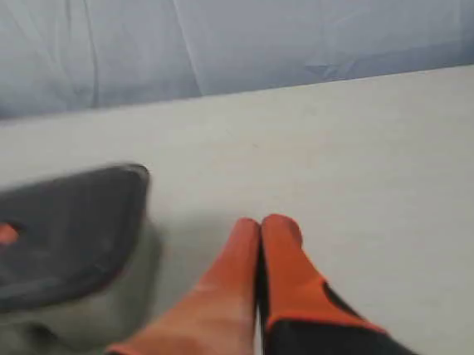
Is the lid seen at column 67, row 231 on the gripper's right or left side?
Relative to the gripper, the lid seen at column 67, row 231 is on the left.
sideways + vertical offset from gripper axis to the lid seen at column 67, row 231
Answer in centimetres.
In the gripper frame, pointing the fingers straight at the lid seen at column 67, row 231 calls for a shift of 15.5 centimetres to the left and 11.4 centimetres down.
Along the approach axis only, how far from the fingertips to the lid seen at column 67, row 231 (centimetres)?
The fingertips would draw even with the lid seen at column 67, row 231 after a forward move of 18.5 centimetres.
